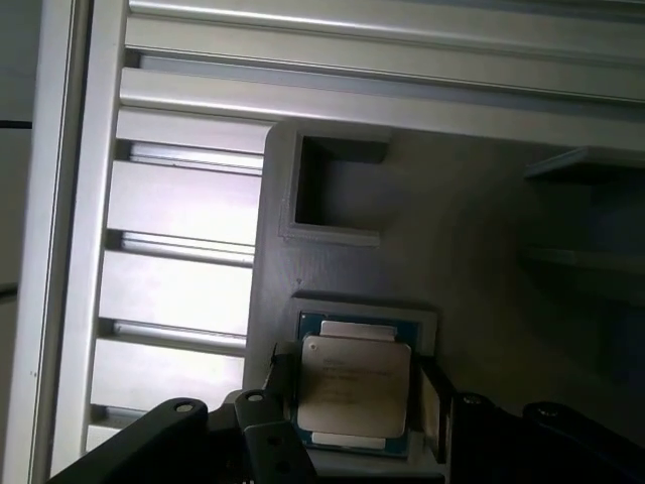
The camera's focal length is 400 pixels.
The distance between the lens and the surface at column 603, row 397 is 16.3 centimetres.
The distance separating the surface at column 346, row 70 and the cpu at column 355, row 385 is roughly 12.9 centimetres.
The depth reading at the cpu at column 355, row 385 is 15.4 centimetres.
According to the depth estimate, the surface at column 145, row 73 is 17.0 centimetres from the camera.
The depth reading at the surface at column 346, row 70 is 16.7 centimetres.
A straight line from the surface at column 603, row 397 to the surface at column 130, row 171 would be 22.1 centimetres long.
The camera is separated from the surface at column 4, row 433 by 17.6 centimetres.
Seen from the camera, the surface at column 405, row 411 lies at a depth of 15.5 centimetres.
